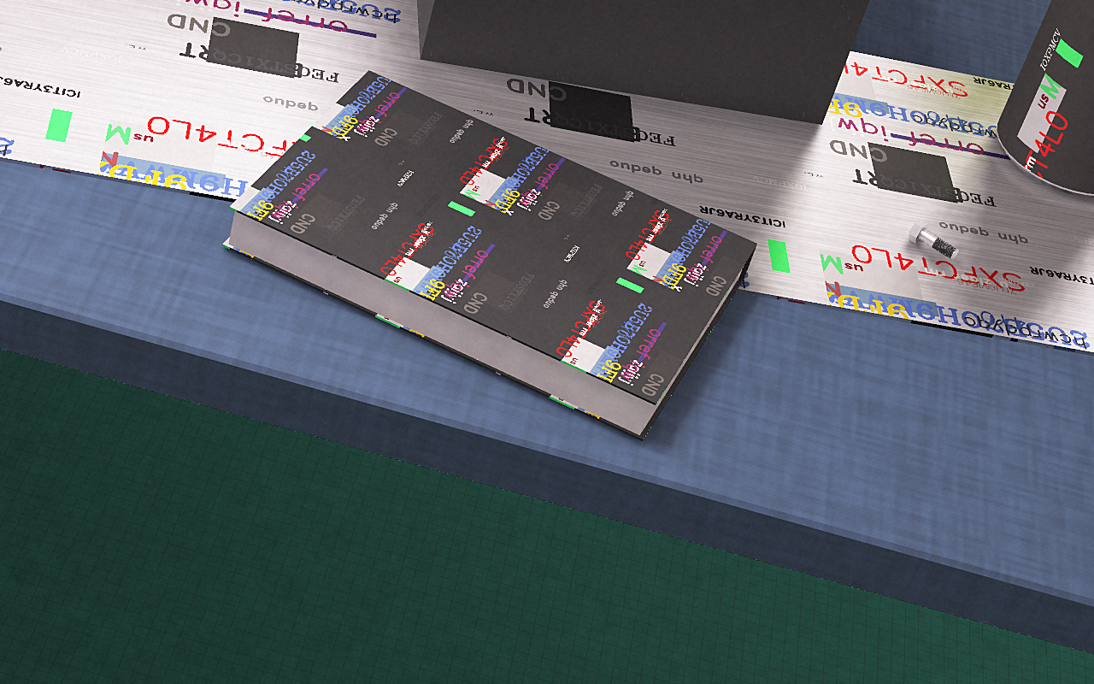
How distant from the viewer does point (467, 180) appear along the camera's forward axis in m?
0.986

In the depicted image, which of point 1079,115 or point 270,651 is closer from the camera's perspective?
point 1079,115

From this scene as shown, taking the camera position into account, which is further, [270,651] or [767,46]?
[270,651]

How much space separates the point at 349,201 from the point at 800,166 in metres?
0.247

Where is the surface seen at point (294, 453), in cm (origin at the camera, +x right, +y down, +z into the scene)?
(-21.9, 9.7, 200.2)

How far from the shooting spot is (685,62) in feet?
3.606

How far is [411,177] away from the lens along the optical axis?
978 millimetres

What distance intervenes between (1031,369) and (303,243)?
327 mm

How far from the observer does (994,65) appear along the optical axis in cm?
121.9

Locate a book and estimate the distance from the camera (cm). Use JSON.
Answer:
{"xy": [495, 250], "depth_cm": 95.3}

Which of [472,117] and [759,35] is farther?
[759,35]

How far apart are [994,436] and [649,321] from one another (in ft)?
0.520

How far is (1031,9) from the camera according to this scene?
4.188 feet

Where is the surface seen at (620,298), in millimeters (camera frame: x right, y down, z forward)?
(30, -18, 948)

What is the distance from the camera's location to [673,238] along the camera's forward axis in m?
0.989

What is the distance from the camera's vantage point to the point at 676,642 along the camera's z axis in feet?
6.358

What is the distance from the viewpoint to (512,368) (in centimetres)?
92.3

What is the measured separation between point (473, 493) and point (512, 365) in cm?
110.3
